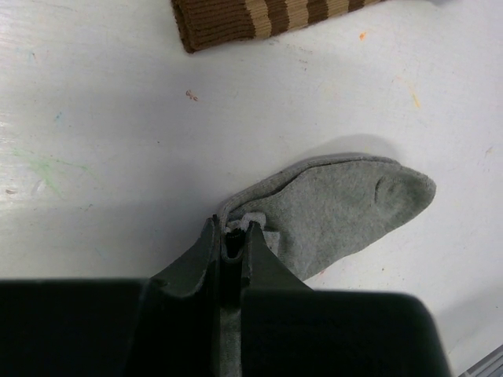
the depth move for the brown sock @ column 208, row 23 to reach the grey sock @ column 331, row 206, relative to the camera, is farther
The grey sock @ column 331, row 206 sits, compared with the brown sock @ column 208, row 23, to the right in the photo.
In image terms, the vertical direction the grey sock @ column 331, row 206 must move to reach the brown sock @ column 208, row 23 is up.
